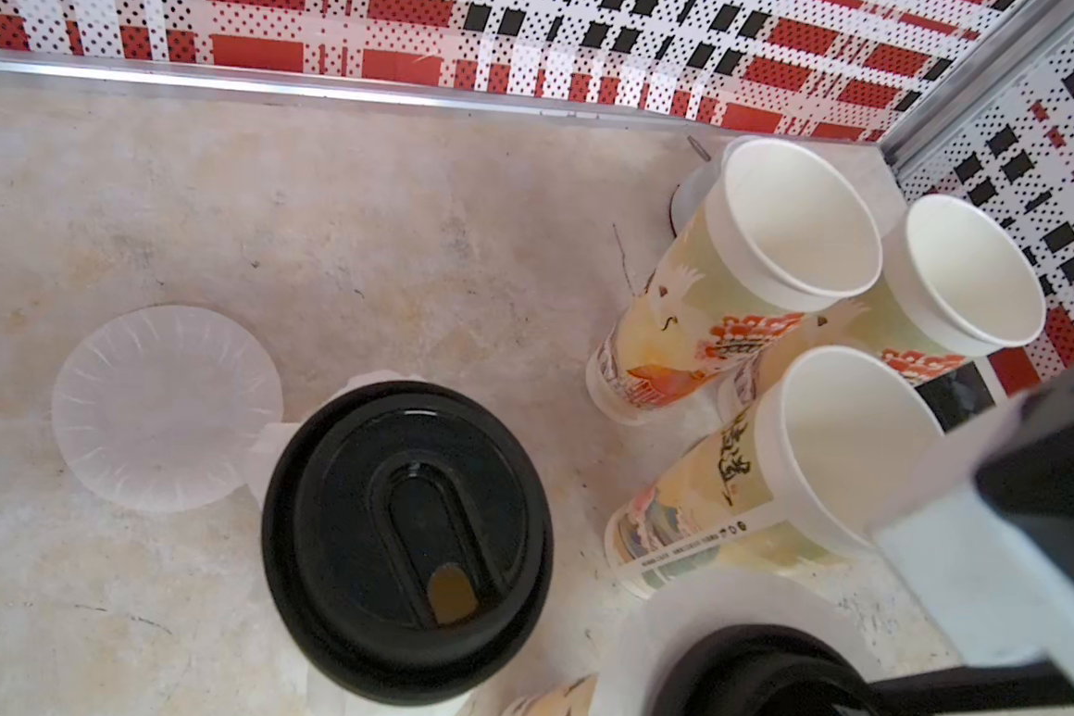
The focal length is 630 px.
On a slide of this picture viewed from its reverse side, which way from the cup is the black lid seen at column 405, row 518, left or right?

Right

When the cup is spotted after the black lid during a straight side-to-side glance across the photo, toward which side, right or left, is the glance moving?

Right

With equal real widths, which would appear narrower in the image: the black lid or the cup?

The cup

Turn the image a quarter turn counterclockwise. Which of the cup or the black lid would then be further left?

The cup

